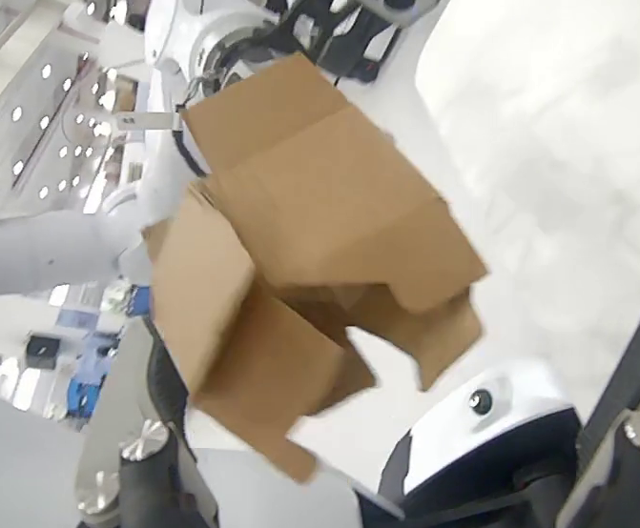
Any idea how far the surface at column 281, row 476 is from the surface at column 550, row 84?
46.4 centimetres
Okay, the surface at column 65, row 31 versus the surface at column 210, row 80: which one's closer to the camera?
the surface at column 210, row 80
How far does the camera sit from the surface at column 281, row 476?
47.6 centimetres
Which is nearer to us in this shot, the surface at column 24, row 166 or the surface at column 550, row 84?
the surface at column 550, row 84
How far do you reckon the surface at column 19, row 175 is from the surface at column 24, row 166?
13.1 centimetres
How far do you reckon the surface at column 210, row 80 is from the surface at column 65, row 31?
688.0 centimetres
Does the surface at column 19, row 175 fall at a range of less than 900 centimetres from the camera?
yep
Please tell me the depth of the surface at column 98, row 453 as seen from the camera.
9.0 centimetres
